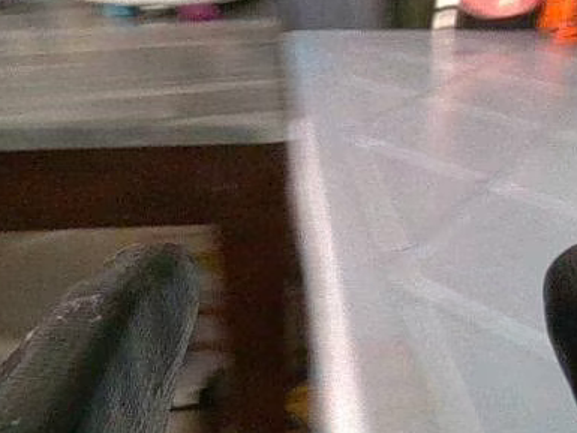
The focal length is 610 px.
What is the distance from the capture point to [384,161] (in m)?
0.337

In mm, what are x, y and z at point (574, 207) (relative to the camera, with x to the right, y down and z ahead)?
(136, -4, 280)

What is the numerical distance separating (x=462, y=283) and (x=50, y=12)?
0.699m

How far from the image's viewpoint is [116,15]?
73.4 cm

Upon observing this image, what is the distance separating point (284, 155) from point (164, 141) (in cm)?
7.9

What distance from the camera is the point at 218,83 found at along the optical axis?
0.481 m

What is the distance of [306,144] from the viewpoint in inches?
14.49

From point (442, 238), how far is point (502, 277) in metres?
0.035

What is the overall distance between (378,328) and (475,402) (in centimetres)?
4.3

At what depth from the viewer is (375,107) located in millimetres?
428

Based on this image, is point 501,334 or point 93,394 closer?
point 93,394

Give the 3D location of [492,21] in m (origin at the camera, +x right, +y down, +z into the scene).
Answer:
(0.230, -0.220, 0.681)

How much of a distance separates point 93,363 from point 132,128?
359 millimetres

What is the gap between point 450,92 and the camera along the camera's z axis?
460 millimetres

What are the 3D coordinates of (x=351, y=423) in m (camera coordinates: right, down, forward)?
(0.017, 0.057, 0.164)

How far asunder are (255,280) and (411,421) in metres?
0.333

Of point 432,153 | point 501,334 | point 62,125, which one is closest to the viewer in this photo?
point 501,334

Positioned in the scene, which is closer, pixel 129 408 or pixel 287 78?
pixel 129 408

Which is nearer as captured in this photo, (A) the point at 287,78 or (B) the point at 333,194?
(B) the point at 333,194

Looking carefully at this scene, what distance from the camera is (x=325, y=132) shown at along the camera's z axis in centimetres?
38.5

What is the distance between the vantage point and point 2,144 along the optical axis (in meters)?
0.408

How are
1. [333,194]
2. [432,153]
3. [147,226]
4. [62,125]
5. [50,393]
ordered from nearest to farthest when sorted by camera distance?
1. [50,393]
2. [333,194]
3. [432,153]
4. [62,125]
5. [147,226]

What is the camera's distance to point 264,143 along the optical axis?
41.0 cm
